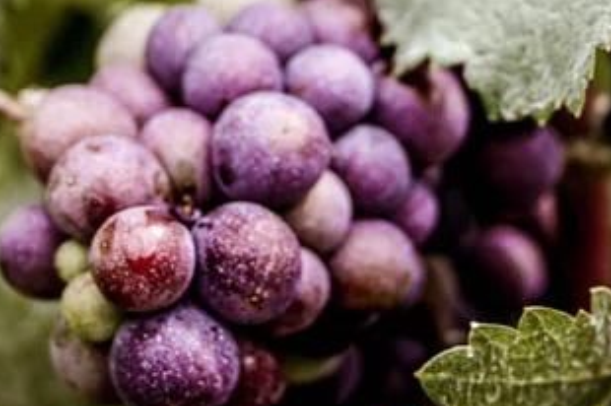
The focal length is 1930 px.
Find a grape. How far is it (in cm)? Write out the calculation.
Location: (174, 365)
Endpoints: (111, 365), (239, 363)
Size in the image = √((239 − 111)² + (365 − 363)²) = 128 px
Physical size ≈ 1.4 cm
Distance from the camera = focal length × physical size / size in the image = 1930 × 1.4 / 128 = 21.1 cm
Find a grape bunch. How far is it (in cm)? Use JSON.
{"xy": [271, 205], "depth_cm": 21.4}
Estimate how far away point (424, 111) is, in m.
0.229
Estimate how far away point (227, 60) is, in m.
0.221
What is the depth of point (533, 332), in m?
0.216
